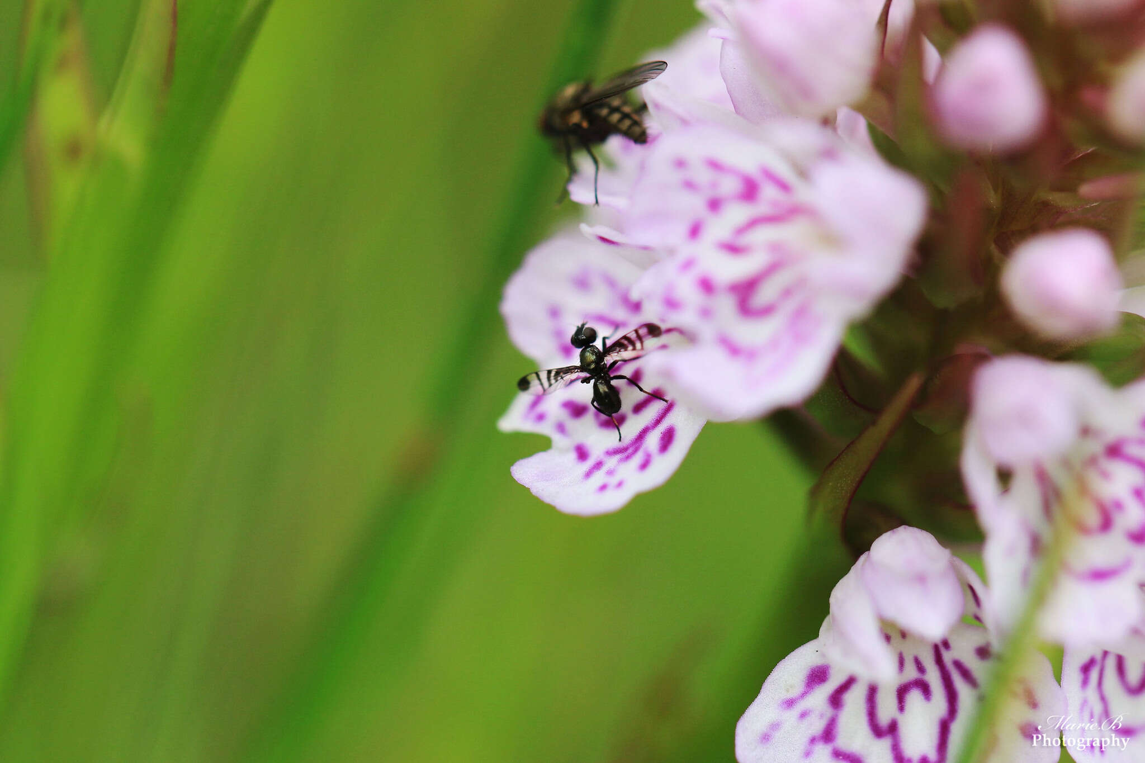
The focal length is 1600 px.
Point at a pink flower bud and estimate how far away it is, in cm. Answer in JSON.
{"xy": [989, 93], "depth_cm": 6.1}
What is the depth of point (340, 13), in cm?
10.0
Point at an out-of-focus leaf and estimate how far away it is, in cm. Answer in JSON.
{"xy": [859, 459], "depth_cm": 6.6}
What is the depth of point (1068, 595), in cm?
6.1
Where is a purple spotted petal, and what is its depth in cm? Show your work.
Pixel: (766, 255)
Endpoints: (695, 406), (823, 129)
Apparent span = sqrt((823 - 695)^2 + (406 - 129)^2) = 305 px
True span ≈ 1.2 cm
Depth = focal length * true span / apparent span = 1600 * 1.2 / 305 = 6.3 cm
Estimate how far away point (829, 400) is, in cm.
6.8
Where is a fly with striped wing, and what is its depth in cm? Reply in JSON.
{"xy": [595, 368], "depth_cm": 7.4}
